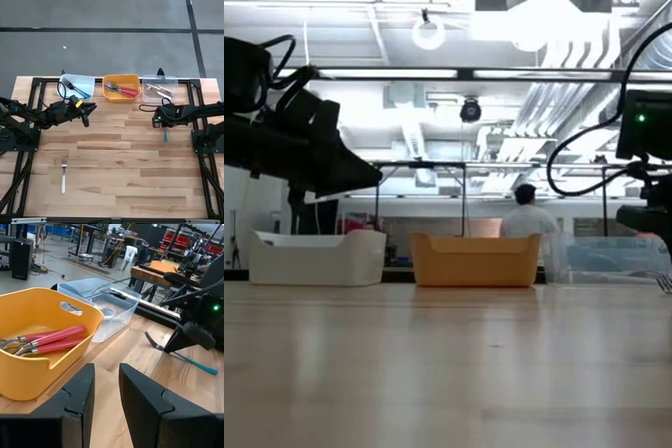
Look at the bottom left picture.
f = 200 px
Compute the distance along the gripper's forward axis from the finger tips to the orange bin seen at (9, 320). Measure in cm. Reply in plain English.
The approach-axis offset between the TCP and the orange bin seen at (9, 320) is 22.6 centimetres.
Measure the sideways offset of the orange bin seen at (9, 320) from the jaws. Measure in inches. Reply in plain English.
The off-center distance of the orange bin seen at (9, 320) from the gripper centerline is 5.7 inches to the left.
